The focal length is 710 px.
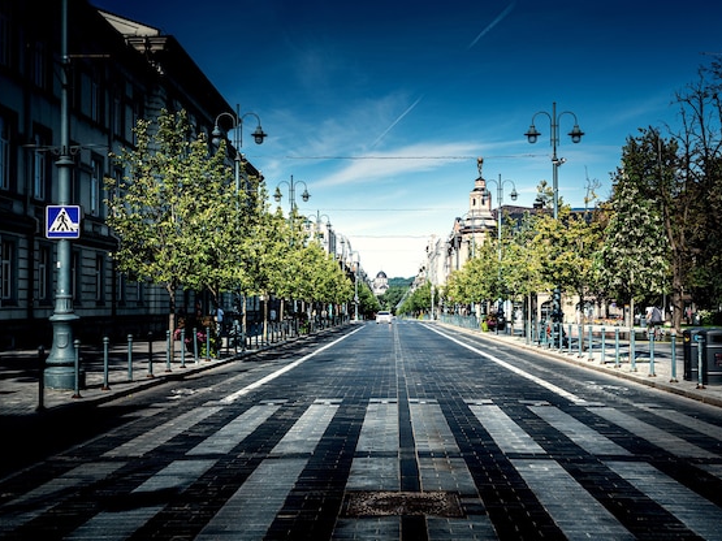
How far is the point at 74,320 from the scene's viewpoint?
14.2 metres

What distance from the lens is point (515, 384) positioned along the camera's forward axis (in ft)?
52.4

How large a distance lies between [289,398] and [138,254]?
1230cm

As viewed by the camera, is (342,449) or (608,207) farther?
(608,207)

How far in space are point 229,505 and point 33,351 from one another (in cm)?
2265

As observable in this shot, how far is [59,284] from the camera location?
14439mm

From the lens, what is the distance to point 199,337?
2319 cm

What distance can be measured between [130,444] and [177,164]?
1571cm

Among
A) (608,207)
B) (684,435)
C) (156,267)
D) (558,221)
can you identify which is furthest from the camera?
(608,207)

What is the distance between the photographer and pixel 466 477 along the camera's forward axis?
690cm

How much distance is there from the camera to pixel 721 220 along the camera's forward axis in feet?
119

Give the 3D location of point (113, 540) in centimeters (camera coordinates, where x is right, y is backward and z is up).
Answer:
(-176, -511, -192)

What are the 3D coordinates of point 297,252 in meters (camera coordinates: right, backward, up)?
(-3.91, -43.88, 1.08)

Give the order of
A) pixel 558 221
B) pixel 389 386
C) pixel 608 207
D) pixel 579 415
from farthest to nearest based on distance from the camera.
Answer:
1. pixel 608 207
2. pixel 558 221
3. pixel 389 386
4. pixel 579 415

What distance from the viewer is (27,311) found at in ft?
89.0

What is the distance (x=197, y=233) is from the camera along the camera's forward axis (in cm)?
2292

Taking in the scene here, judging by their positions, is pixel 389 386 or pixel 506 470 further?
pixel 389 386

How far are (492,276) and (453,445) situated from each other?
41.1 metres

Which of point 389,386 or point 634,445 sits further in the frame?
point 389,386

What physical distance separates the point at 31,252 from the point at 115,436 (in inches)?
808

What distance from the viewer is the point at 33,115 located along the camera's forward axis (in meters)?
28.0

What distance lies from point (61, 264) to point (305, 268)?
32.5 metres

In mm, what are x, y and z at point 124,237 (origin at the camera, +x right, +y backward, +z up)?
(-7693, -23385, 1078)
